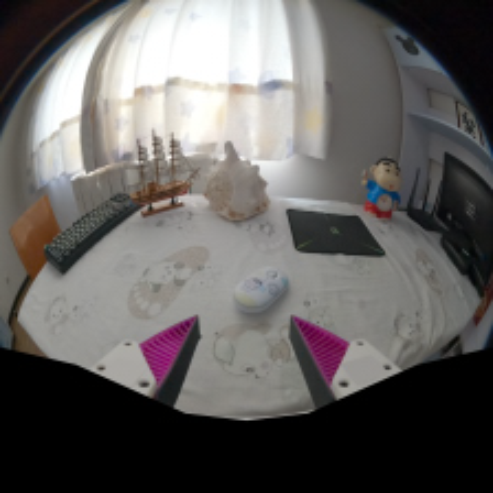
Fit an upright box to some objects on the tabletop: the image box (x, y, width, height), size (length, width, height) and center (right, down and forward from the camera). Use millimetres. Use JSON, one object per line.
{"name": "white computer mouse", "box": [233, 266, 55, 47], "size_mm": [95, 54, 23], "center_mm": [24, 68, 290]}

